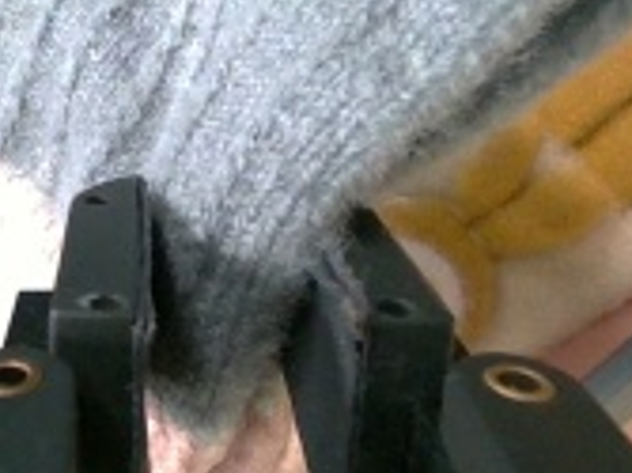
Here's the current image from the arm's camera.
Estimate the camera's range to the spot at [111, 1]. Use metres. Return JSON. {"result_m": 0.114}
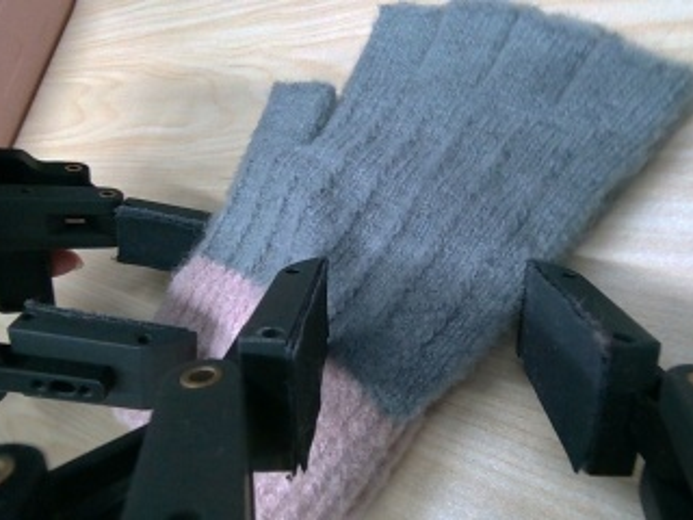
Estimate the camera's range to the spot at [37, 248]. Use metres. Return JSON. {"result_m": 0.163}
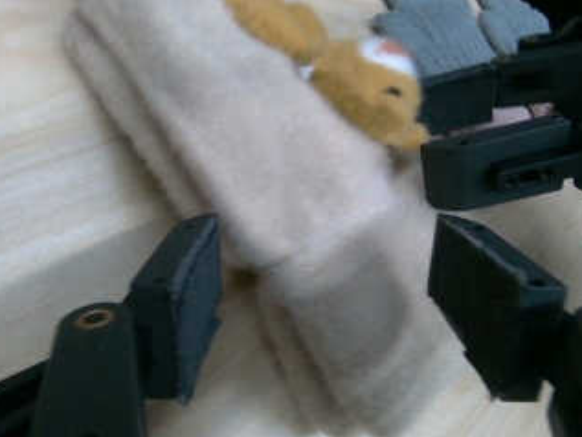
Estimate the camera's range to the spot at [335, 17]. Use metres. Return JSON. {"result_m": 0.211}
